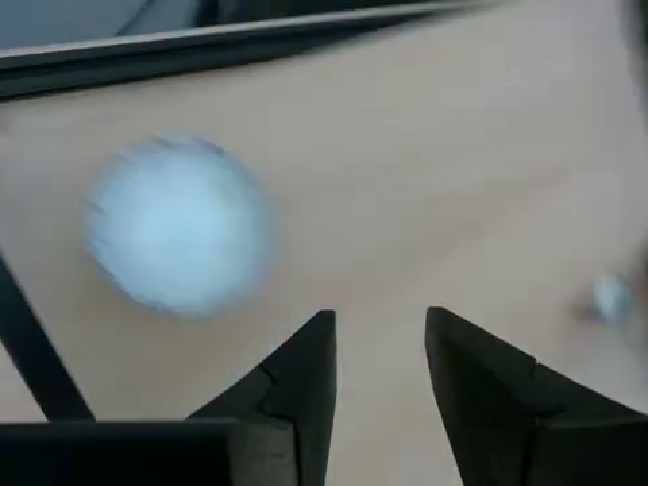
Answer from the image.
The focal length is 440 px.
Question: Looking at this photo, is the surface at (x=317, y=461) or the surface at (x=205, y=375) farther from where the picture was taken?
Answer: the surface at (x=205, y=375)

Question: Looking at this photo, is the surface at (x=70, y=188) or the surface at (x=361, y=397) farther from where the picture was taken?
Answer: the surface at (x=361, y=397)

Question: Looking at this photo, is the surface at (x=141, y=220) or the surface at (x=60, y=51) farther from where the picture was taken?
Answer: the surface at (x=60, y=51)

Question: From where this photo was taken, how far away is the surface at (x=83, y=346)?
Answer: about 29.6 cm

